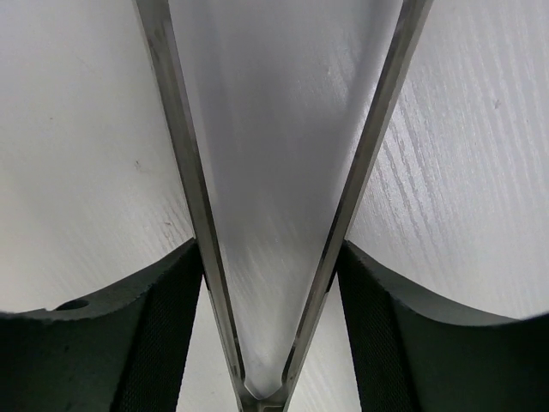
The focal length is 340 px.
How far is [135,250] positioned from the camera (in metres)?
0.16

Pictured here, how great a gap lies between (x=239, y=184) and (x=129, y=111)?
5.3cm

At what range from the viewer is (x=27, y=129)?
13.8 centimetres

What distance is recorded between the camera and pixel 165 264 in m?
0.11

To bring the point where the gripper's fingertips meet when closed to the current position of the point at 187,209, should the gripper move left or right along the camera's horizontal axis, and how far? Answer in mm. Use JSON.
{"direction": "left", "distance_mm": 36}

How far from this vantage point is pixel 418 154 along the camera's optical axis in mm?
136

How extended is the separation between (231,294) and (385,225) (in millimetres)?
81

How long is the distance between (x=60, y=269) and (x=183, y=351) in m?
0.09

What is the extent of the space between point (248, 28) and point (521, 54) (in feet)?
0.33

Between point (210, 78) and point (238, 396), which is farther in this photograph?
point (238, 396)

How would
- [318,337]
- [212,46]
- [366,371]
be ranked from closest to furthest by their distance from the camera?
[366,371] → [212,46] → [318,337]

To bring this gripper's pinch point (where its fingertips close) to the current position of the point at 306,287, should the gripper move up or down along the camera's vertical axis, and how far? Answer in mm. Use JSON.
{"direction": "down", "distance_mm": 21}

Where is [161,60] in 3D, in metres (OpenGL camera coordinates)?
(-0.043, 0.055, -0.126)

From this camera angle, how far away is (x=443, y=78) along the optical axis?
0.12 metres

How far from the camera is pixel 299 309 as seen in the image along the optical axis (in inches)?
6.57

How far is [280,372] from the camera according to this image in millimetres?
184

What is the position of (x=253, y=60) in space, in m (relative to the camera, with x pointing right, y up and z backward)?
(-0.008, 0.054, -0.125)

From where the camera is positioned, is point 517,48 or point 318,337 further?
point 318,337

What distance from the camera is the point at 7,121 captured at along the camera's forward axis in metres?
0.14

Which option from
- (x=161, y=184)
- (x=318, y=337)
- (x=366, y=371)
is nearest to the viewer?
(x=366, y=371)

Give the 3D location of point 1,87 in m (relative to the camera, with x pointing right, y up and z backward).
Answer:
(-0.109, 0.047, -0.132)

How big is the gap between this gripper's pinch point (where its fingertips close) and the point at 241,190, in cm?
2.8

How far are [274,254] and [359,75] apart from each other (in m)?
0.08

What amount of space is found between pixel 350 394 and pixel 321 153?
0.459 feet

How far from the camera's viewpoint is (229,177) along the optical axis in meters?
0.14

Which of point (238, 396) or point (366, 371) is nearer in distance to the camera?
point (366, 371)

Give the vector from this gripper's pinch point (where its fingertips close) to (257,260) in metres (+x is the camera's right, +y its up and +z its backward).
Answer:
(-0.006, -0.008, -0.008)
